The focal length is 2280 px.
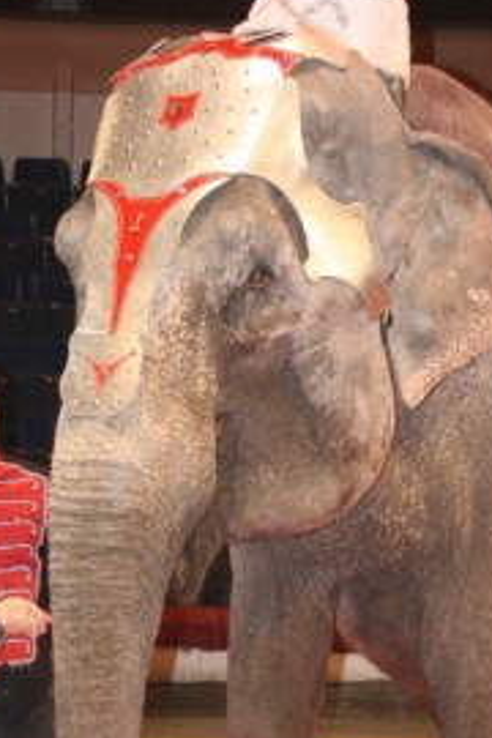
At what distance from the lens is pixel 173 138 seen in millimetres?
4039

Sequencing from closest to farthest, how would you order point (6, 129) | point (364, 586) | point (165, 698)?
point (364, 586), point (165, 698), point (6, 129)

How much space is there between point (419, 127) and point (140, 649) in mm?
1348

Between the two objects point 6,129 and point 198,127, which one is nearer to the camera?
point 198,127

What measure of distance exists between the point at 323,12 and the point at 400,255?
0.51 metres

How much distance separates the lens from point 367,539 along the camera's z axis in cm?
461

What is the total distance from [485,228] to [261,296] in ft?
2.00

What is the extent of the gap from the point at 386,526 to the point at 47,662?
0.75 meters

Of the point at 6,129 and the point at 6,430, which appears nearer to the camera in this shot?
the point at 6,430

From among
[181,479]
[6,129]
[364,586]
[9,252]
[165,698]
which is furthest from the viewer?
[6,129]

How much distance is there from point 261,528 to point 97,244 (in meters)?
0.59

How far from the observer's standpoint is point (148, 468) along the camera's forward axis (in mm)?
3768

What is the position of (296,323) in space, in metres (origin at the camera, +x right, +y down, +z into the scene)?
(0.09, -0.08, 3.98)

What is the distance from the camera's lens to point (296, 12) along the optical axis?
4.40m

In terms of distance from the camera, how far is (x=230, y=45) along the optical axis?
4.16 metres

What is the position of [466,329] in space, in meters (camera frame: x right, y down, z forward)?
(0.42, -0.07, 4.34)

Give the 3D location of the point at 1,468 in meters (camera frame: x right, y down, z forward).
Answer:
(-0.51, 0.21, 4.73)

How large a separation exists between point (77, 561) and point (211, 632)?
6.31 m

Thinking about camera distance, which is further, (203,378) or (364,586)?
(364,586)

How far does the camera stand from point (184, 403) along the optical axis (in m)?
3.85

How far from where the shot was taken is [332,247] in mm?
4021

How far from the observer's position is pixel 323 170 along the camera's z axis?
13.5 feet

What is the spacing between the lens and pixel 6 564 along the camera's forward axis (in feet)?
15.3
